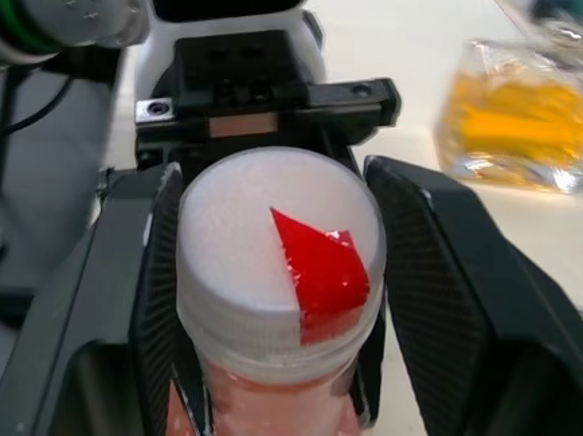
Query: For a person facing the camera, which one is on their left, the yellow liquid at (515,133) or the cap at (238,294)? Return JSON.
Result: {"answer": "the yellow liquid"}
Query: If I want to set a napkin beside the cap at (238,294) on the side facing the yellow liquid at (515,133), which side of the cap at (238,294) is that in the image, left or right? Return JSON.
Result: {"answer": "right"}
Query: Would a photo of the yellow liquid at (515,133) taken from the same distance as one of the cap at (238,294) show it smaller? Return JSON.
Result: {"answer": "no"}
Query: Would making a life-size cutout of the yellow liquid at (515,133) as large as the cap at (238,294) really is require scaling it up? Return JSON.
Result: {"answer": "no"}
